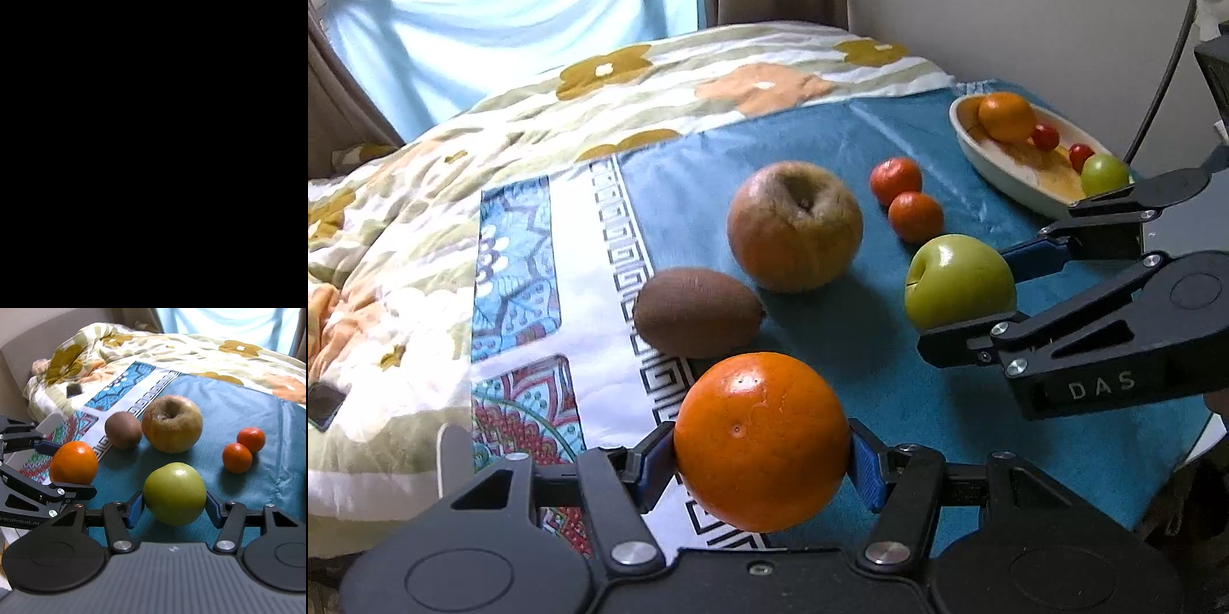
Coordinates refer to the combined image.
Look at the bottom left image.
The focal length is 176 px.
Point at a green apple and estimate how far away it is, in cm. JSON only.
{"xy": [174, 493], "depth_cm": 11.6}
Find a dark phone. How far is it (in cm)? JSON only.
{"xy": [73, 390], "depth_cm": 74.1}
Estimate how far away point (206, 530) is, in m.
0.167
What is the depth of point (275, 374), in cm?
72.8
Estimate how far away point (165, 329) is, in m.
1.400
